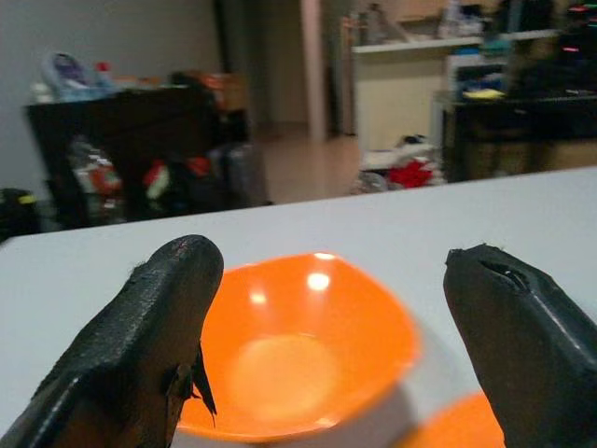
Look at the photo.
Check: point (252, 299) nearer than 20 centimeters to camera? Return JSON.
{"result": false}
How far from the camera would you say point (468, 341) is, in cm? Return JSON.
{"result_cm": 9.0}
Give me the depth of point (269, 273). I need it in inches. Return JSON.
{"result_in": 13.3}
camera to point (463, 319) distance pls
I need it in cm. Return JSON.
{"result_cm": 9.3}
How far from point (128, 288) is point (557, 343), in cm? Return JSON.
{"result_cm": 7.4}
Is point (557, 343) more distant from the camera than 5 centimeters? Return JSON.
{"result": true}
